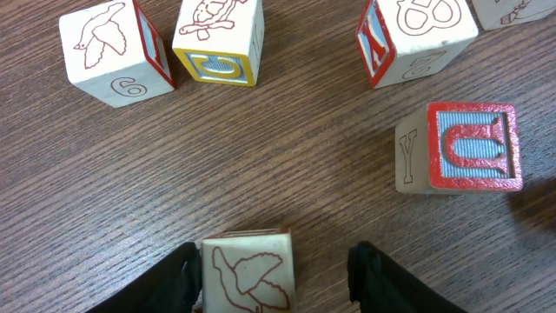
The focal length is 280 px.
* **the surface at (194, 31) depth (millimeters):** 105
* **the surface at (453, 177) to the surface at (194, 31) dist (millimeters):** 104
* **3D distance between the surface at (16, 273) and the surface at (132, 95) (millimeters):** 92
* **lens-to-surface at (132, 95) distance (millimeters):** 126
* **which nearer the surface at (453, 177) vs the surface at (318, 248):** surface at (453, 177)
